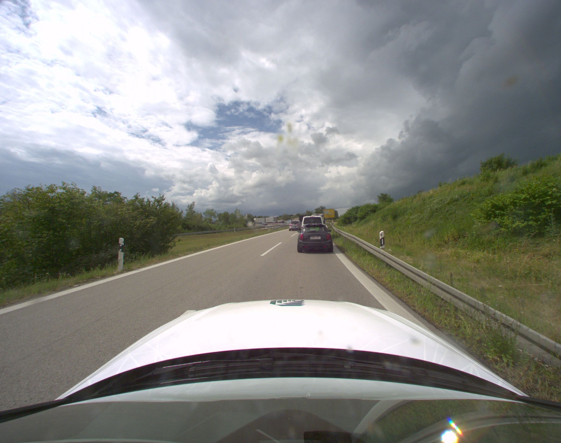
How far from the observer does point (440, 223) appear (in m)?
13.6

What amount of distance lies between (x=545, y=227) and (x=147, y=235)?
21.7 metres

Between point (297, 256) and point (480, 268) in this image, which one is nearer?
point (480, 268)

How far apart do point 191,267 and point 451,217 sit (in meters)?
13.4

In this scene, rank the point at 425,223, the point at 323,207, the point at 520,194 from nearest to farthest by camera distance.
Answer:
the point at 520,194 < the point at 425,223 < the point at 323,207

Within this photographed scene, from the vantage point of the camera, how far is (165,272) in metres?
6.67

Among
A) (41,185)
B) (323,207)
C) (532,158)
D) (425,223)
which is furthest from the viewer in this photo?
(323,207)

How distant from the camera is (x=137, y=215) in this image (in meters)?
13.9

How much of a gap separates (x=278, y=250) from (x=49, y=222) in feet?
36.9

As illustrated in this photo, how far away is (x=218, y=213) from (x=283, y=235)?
54434 millimetres

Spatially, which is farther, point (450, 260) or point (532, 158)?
point (532, 158)

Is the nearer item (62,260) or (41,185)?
(41,185)

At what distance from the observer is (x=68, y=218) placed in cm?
1046

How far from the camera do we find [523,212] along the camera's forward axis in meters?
8.61

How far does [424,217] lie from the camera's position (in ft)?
53.3

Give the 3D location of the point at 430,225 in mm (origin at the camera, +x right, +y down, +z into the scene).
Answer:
(9805, 382, 14125)

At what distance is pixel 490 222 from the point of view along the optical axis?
9.93 meters

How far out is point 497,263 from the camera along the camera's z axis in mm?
5828

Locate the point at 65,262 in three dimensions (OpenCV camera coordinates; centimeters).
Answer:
(-1191, 224, 1141)

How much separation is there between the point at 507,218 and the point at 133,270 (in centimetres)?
1471

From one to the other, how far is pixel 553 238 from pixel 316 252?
857cm

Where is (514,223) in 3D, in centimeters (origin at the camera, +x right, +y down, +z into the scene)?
(902, 12, 822)

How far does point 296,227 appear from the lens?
32242 millimetres
